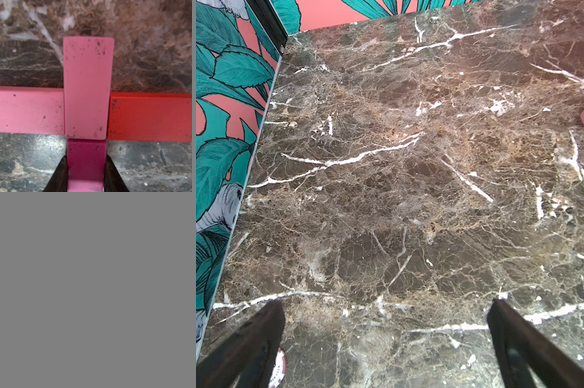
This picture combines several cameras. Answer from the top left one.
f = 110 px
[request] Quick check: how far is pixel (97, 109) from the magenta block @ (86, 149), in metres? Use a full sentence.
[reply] The segment joining pixel (97, 109) and the magenta block @ (86, 149) has a length of 0.030 metres.
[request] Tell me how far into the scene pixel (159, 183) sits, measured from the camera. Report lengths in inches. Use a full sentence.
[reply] In camera coordinates, pixel (159, 183) has a depth of 4.2 inches.
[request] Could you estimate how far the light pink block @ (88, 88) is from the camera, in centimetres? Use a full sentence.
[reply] From where the picture was taken, the light pink block @ (88, 88) is about 6.6 centimetres away.
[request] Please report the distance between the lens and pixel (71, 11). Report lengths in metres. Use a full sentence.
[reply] Seen from the camera, pixel (71, 11) lies at a depth of 0.069 metres.
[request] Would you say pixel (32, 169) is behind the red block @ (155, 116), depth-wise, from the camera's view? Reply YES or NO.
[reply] YES.
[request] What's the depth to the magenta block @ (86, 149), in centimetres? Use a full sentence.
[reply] The depth of the magenta block @ (86, 149) is 7.7 centimetres.
